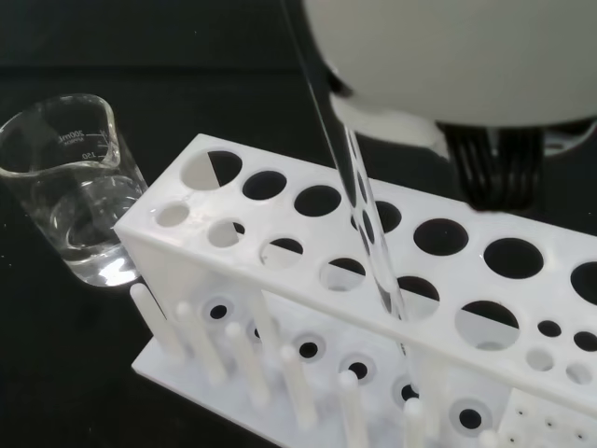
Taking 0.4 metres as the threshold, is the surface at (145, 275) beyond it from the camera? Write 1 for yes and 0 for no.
0
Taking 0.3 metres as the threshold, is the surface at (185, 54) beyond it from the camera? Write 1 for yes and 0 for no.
1
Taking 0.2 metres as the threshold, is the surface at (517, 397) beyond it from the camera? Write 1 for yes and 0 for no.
1
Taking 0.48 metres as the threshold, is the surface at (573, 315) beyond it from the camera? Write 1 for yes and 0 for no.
0
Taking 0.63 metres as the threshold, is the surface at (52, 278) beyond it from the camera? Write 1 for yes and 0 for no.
0
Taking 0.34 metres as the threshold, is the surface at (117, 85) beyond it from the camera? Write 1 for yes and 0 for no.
1
